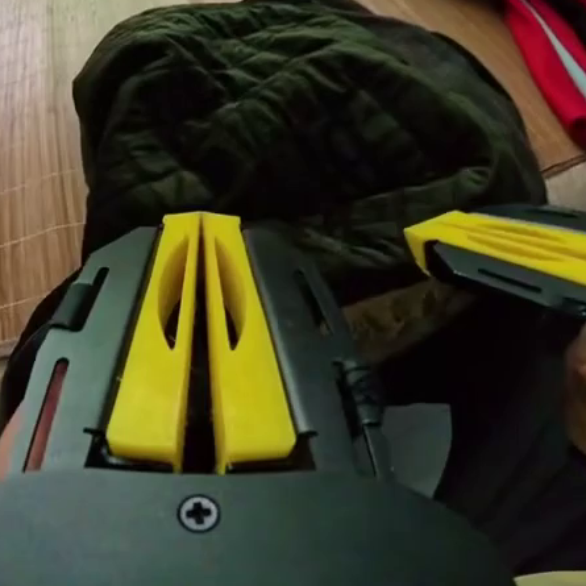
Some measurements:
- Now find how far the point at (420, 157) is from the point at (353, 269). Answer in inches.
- 4.5 in
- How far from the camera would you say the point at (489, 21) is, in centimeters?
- 57.2 cm
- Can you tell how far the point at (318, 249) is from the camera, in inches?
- 11.0 in
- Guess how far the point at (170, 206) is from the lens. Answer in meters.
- 0.267 m
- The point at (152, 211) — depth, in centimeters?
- 26.9 cm
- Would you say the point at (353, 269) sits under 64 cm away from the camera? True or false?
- true
